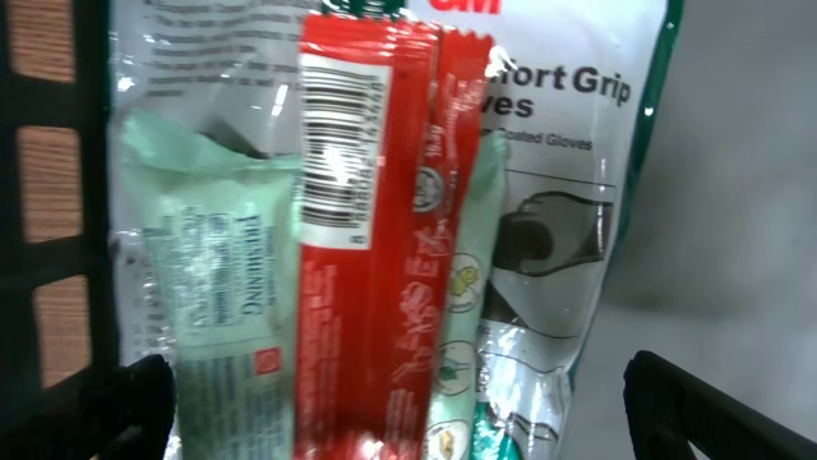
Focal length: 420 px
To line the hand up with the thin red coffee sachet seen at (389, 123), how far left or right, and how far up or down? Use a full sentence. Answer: The in-plane displacement between the gripper axis and the thin red coffee sachet amounts to 0.2 cm left and 5.8 cm up.
